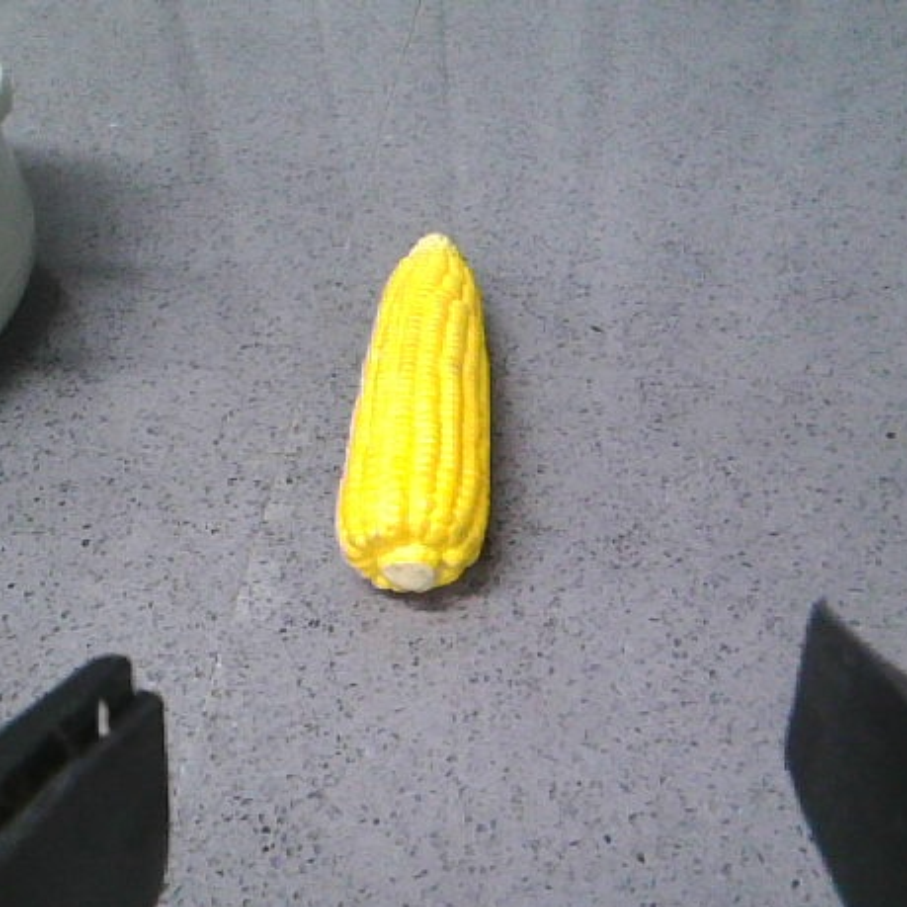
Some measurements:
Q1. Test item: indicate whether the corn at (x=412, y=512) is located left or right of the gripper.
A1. left

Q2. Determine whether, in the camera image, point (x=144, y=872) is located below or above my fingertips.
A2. below

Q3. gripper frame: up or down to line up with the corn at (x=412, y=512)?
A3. down

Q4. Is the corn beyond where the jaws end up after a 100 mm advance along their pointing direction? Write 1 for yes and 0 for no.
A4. 1

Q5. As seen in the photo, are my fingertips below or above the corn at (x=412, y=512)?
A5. below

